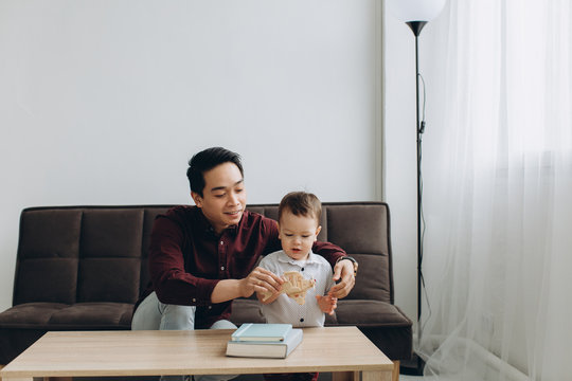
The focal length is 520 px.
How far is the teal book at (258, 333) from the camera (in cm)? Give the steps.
Edges: (233, 332), (290, 332)
True size ≈ 15.1 cm
Size in pixels = 290 - 233 = 57 px
Distance = focal length × true size / size in pixels = 520 × 15.1 / 57 = 137.8 cm
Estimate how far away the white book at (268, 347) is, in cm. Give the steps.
Edges: (225, 354), (302, 340)
True size ≈ 20.4 cm
Size in pixels = √((302 - 225)² + (354 - 340)²) = 78 px
Distance = focal length × true size / size in pixels = 520 × 20.4 / 78 = 136.0 cm
